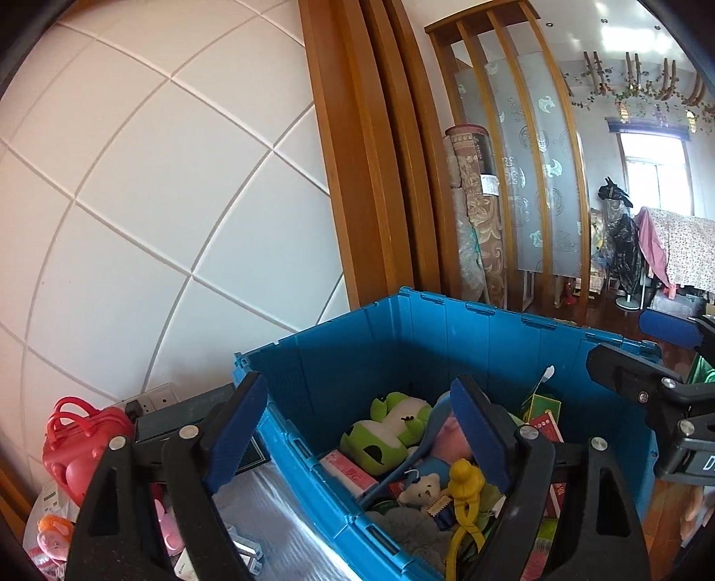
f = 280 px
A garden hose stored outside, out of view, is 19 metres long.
Who is nearer to the camera, the point at (157,398) or the point at (179,416)?
Answer: the point at (179,416)
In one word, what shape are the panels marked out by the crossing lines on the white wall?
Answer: Diamond
From where this photo was taken, how far away is the point at (465,487)?
Answer: 286 mm
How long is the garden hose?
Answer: 19 metres
I want to know how far the point at (261,221) is from the camera.
Answer: 712 mm
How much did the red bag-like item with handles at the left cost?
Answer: The photo doesn't show its price, so I can't tell.
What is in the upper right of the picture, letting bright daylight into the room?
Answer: A window
